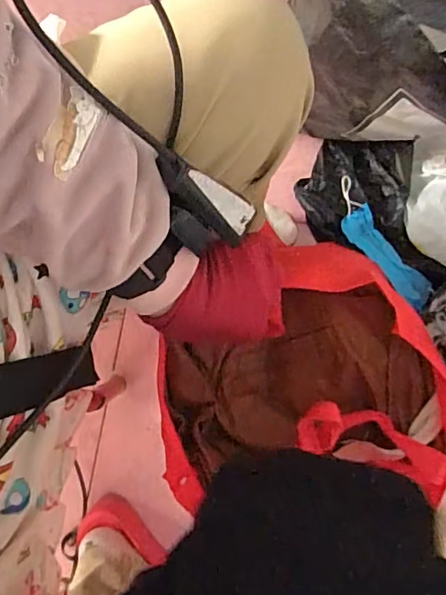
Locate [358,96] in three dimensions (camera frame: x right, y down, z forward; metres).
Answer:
(0.156, -0.233, 0.561)

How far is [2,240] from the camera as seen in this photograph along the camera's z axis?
0.889 ft

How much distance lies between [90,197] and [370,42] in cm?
37.8

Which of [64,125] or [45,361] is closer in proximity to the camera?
[64,125]

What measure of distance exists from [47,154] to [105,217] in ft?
0.16

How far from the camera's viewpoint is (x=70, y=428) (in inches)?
18.84

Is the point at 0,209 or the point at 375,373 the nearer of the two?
the point at 0,209

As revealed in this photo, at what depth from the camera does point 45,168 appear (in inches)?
8.86

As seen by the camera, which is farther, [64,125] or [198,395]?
[198,395]

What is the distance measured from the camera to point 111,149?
25.1cm

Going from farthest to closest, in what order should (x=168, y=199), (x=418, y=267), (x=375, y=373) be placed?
(x=418, y=267) → (x=375, y=373) → (x=168, y=199)

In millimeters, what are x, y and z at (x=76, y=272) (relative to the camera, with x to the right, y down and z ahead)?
(-81, -15, 283)

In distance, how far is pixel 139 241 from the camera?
27.2 centimetres

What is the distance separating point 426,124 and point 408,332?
261 millimetres

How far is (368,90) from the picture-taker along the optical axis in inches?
21.30

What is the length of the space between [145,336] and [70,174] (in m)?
0.52

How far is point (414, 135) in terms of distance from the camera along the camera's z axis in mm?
594

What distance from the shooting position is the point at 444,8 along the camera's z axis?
0.74 meters

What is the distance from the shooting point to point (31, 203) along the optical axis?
0.780 feet

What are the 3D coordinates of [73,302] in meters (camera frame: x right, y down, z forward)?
(-0.107, 0.001, 0.369)

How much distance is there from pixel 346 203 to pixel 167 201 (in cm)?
47.5

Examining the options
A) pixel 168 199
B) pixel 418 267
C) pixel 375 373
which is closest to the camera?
pixel 168 199

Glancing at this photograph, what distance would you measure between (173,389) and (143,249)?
249 millimetres
